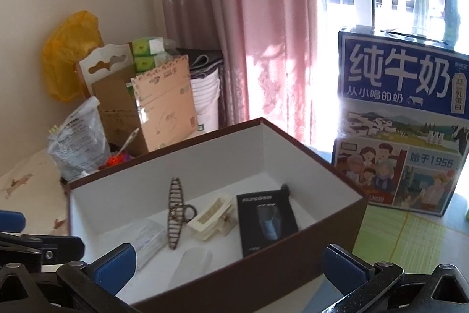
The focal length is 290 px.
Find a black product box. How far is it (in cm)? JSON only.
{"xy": [267, 219], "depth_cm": 38.9}
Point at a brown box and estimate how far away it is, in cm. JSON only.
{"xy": [252, 156], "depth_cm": 50.7}
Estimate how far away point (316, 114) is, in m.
1.590
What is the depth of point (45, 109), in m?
1.377
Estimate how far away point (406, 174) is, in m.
0.385
